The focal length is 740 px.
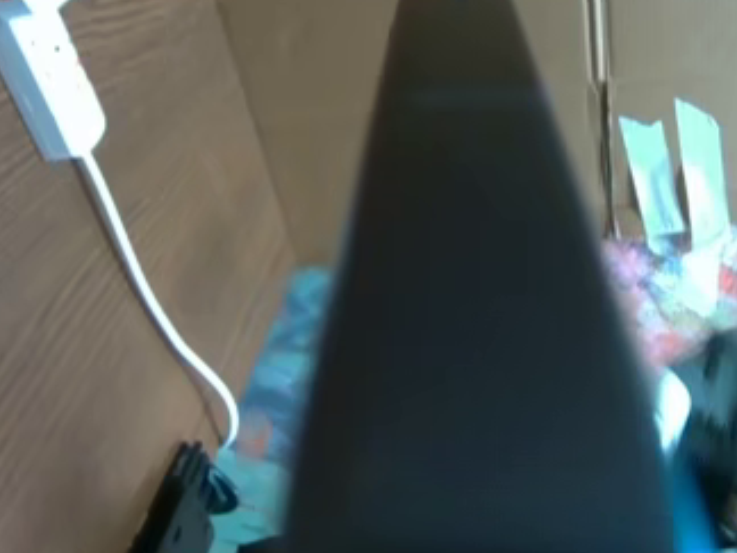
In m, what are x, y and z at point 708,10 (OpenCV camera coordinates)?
(0.380, -0.298, 0.780)

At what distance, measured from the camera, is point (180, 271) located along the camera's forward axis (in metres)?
0.746

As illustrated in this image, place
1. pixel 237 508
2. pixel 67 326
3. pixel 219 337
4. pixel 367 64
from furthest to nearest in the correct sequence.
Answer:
pixel 367 64, pixel 219 337, pixel 237 508, pixel 67 326

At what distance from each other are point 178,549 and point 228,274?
1.026ft

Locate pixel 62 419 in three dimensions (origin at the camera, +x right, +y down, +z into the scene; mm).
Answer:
(-214, 102, 554)

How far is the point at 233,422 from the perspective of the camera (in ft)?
2.613

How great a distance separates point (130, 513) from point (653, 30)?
718mm

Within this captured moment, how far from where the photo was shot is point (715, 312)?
0.981 meters

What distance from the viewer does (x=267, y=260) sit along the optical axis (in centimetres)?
96.8

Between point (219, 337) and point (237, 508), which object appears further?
point (219, 337)

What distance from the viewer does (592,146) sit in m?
0.887

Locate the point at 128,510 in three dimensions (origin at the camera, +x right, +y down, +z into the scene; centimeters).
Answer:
(-18.8, 18.7, 61.7)

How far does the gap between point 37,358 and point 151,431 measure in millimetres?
151

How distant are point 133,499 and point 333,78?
0.536 m

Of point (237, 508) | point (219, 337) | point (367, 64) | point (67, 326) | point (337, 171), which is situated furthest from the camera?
point (337, 171)

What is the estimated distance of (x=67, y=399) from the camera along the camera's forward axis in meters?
0.562

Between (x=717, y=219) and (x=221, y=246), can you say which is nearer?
(x=221, y=246)

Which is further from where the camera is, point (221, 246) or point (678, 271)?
point (678, 271)

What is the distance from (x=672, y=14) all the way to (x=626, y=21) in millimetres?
51

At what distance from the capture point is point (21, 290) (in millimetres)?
527

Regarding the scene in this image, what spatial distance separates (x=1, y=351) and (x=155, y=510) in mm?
213

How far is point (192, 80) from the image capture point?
81.3 cm

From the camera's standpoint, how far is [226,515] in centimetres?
71.2
